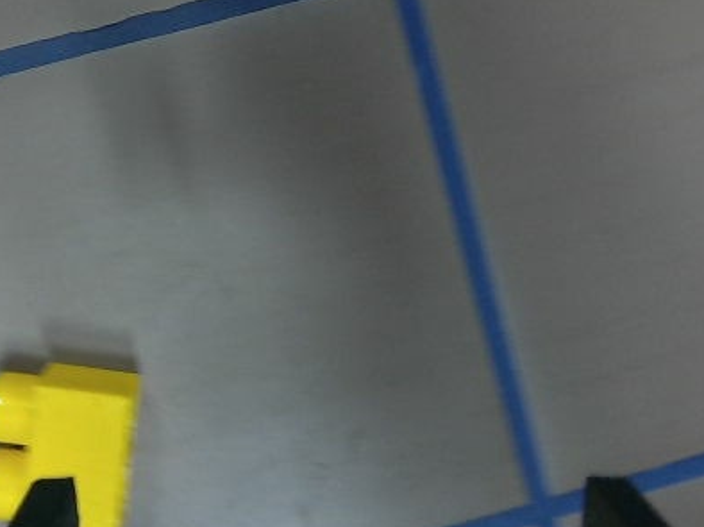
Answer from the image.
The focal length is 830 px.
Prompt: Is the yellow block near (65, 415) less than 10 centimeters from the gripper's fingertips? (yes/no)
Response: no

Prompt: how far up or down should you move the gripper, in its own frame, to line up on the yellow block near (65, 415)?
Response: 4.2 centimeters down

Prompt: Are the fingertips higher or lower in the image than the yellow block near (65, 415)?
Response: lower

